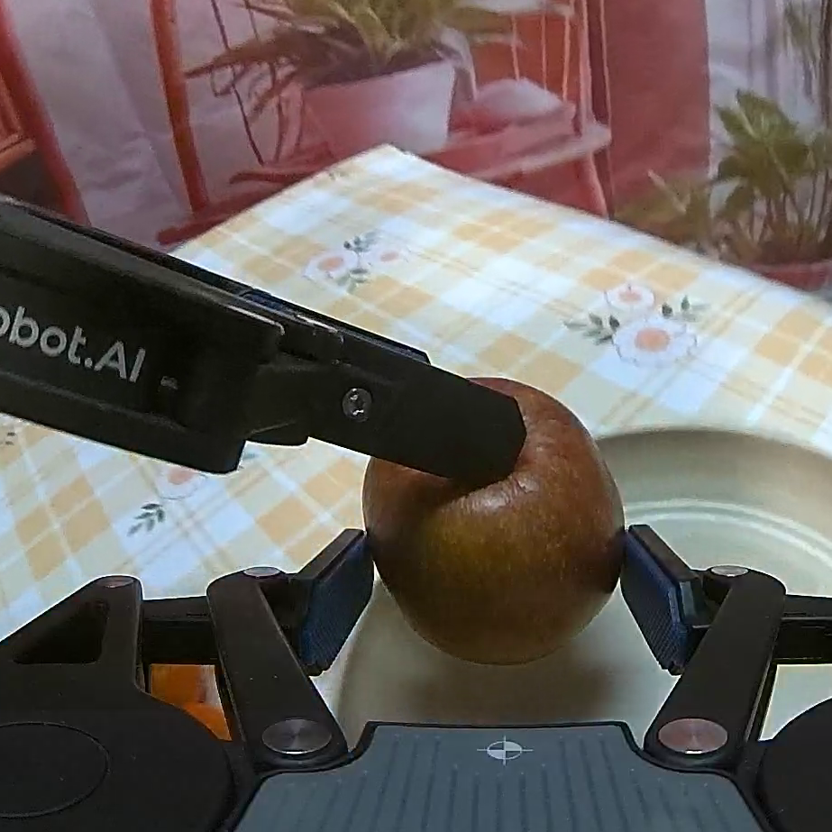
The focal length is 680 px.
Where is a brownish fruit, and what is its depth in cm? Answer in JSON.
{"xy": [499, 571], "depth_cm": 11.9}
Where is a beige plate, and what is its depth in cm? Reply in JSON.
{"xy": [785, 509], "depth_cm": 21.4}
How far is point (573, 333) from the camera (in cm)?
33.1
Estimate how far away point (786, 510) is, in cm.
21.4
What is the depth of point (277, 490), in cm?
27.6
